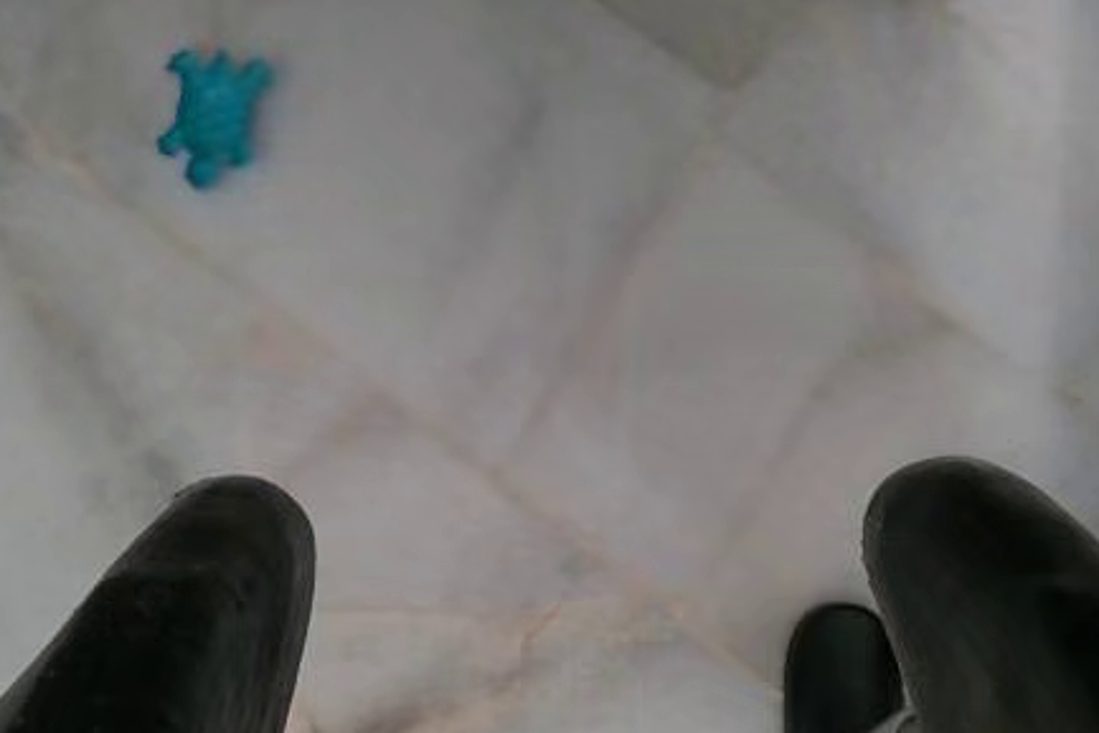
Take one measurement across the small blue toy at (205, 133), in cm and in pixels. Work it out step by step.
Actual span ≈ 9.1 cm
Edge pixels: (195, 185), (223, 54)
Span in the image = √((223 − 195)² + (185 − 54)²) = 134 px
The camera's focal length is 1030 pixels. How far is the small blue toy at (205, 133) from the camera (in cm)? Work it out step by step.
Depth = focal length × actual span / span in the image = 1030 × 9.1 / 134 = 69.9 cm
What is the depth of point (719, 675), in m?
0.646
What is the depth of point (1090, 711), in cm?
6.8
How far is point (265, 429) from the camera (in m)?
0.688
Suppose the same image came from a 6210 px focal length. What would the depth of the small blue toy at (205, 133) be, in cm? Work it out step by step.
Depth = focal length × actual span / span in the image = 6210 × 9.1 / 134 = 421.7 cm
